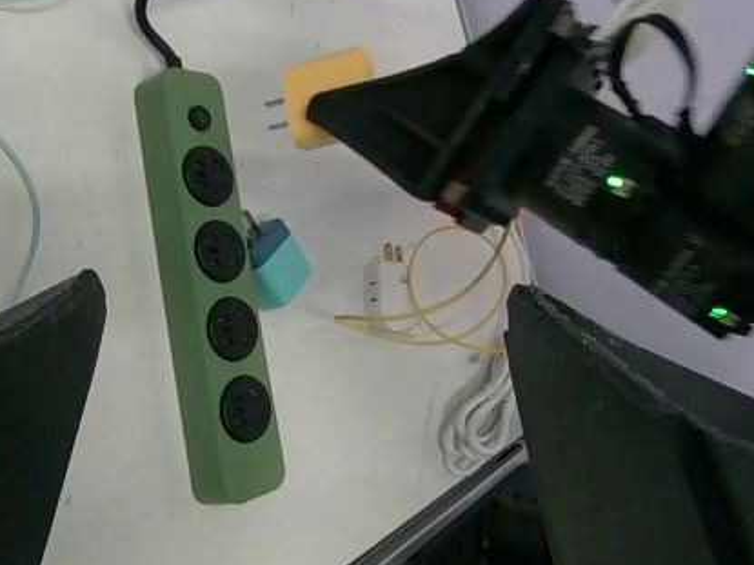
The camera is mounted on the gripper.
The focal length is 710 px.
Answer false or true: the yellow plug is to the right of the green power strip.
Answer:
True
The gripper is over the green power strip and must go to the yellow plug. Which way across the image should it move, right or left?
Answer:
Right
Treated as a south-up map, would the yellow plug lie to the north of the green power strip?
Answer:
No
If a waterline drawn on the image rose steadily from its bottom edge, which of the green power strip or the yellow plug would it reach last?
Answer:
The yellow plug
